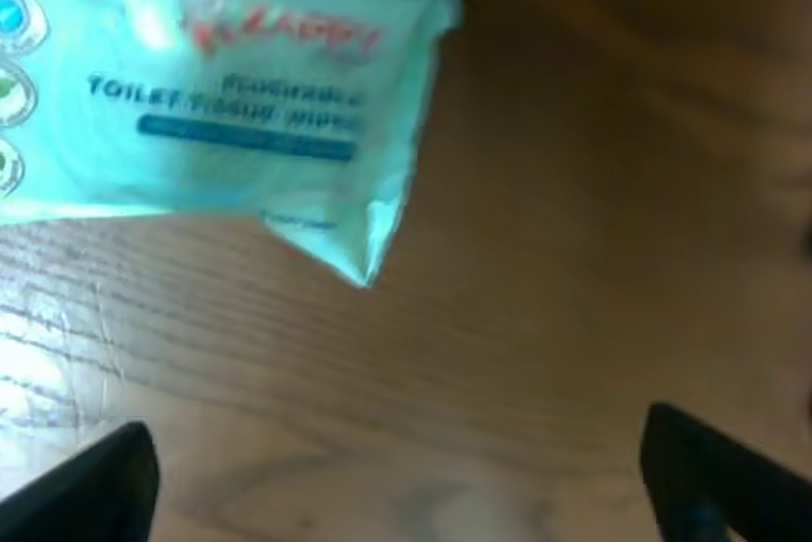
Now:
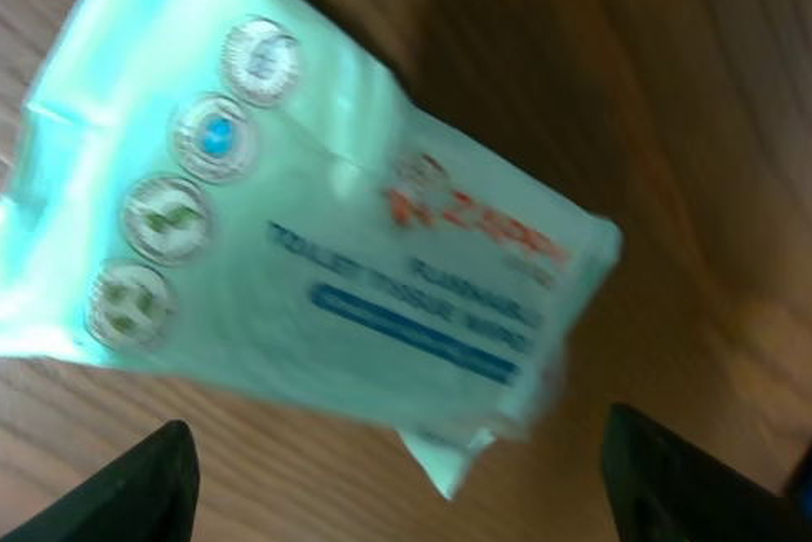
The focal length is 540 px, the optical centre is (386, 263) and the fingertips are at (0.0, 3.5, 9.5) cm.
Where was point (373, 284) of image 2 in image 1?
[192, 104]
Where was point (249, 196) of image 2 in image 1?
[55, 57]
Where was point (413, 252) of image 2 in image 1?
[223, 69]
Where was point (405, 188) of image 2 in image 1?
[199, 15]
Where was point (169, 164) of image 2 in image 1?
out of view
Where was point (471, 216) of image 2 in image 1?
[270, 24]
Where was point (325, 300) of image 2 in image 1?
[151, 127]
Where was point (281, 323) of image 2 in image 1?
[119, 154]
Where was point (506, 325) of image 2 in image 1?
[330, 110]
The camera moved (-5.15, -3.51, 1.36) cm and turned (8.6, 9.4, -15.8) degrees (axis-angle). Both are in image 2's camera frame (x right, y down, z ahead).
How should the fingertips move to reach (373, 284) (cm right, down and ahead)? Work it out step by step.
Match in image 1: (192, 104)
Lens distortion: small
Without the rotation = (192, 104) rotated by (-8.6, -9.4, 15.8) degrees = (139, 121)
Disparity in x = 139 − 373 = -234 px
Pixels from centre = 139 − 386 = -247 px
Depth = (focal length × move right − pixels from centre × move ahead) ÷ disparity = (540 × (-5.15) − (-247) × 1.36) ÷ (-234) = (-2781 − (-335.92)) ÷ (-234) = -2445.08 ÷ (-234) = 10.4 cm
Right of the camera = (x − centre x) × depth ÷ focal length = (373 − 386) × 10.4 ÷ 540 = -0.3 cm
Down from the camera = (y − centre y) × depth ÷ focal length = (284 − 263) × 10.4 ÷ 540 = 0.4 cm
Offset = (right, down, depth) − fingertips = (-0.3, 0.4, 10.4) − (0.0, 3.5, 9.5) = (-0.3, -3.1, 0.9) cm
Is that point where the fingertips would close? no
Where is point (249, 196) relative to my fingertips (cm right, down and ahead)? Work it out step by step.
Match in image 1: (55, 57)
Lens distortion: small
Without the rotation = (55, 57) rotated by (-8.6, -9.4, 15.8) degrees = (10, 30)
Disparity in x = 10 − 249 = -239 px
Pixels from centre = 10 − 386 = -376 px
Depth = (focal length × move right − pixels from centre × move ahead) ÷ disparity = (540 × (-5.15) − (-376) × 1.36) ÷ (-239) = (-2781 − (-511.36)) ÷ (-239) = -2269.64 ÷ (-239) = 9.5 cm
Right of the camera = (x − centre x) × depth ÷ focal length = (249 − 386) × 9.5 ÷ 540 = -2.4 cm
Down from the camera = (y − centre y) × depth ÷ focal length = (196 − 263) × 9.5 ÷ 540 = -1.2 cm
Offset = (right, down, depth) − fingertips = (-2.4, -1.2, 9.5) − (0.0, 3.5, 9.5) = (-2.4, -4.7, 0.0) cm
Is that point where the fingertips would close? no
